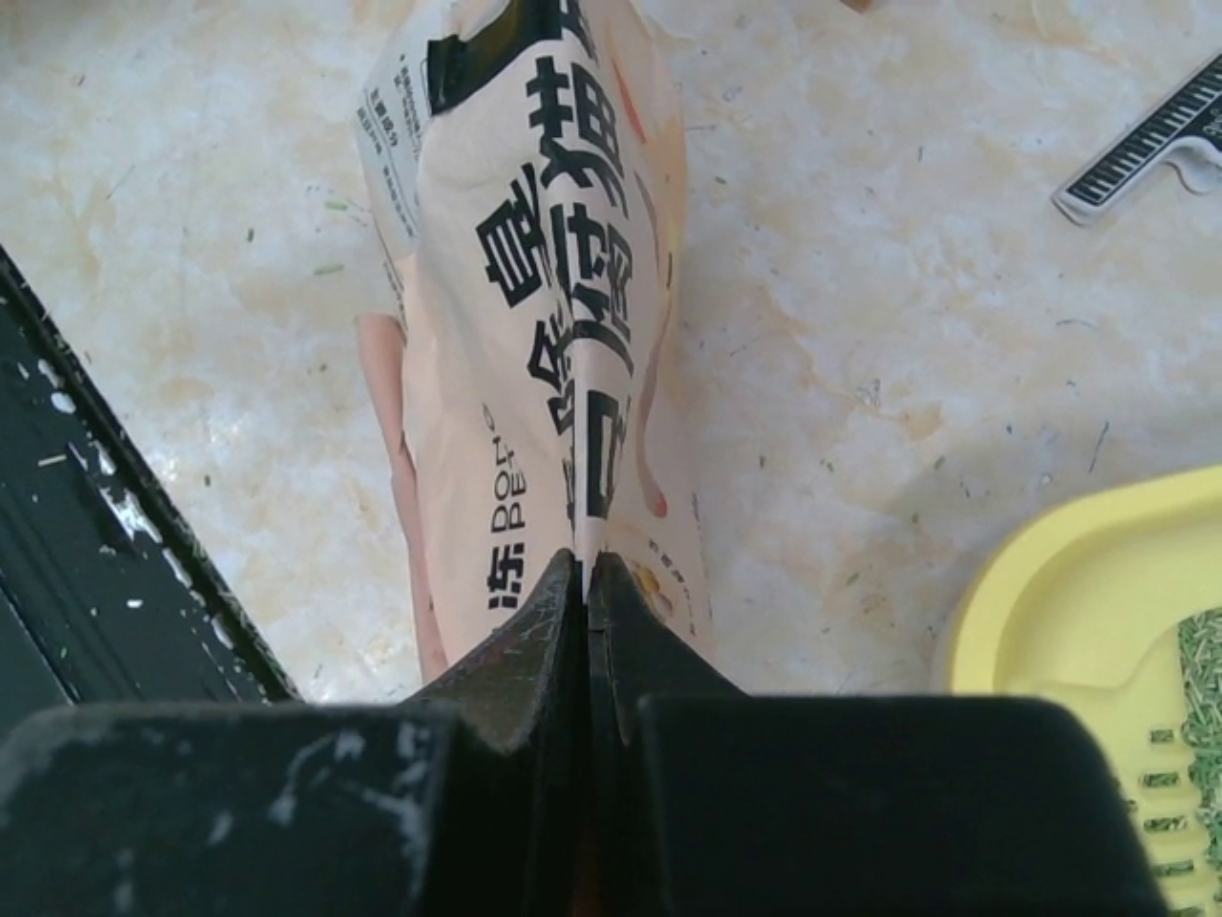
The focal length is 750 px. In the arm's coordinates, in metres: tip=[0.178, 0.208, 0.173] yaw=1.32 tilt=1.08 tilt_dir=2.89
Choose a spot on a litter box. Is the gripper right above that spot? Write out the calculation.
Litter box: pixel (1072, 619)
Going straight down, the gripper lands at: (592, 566)
Gap right in the image ≈ 0.136 m
Gap up in the image ≈ -0.011 m
Image right, in the arm's axes = (cos(yaw), sin(yaw)) = (cos(1.32), sin(1.32)) = (0.248, 0.969)
Image up, in the arm's axes = (-sin(yaw), cos(yaw)) = (-0.969, 0.248)
Move = gap right × image right + gap up × image up = 0.136 × (0.248, 0.969) + (-0.011) × (-0.969, 0.248) = (0.044, 0.129) m
Target = tip + move = (0.178, 0.208) + (0.044, 0.129) = (0.222, 0.337) m
Distance to move = √(0.044² + 0.129²) = 0.136 m
Lined up (within 0.02 m)? 0.136 ≥ 0.02, so no
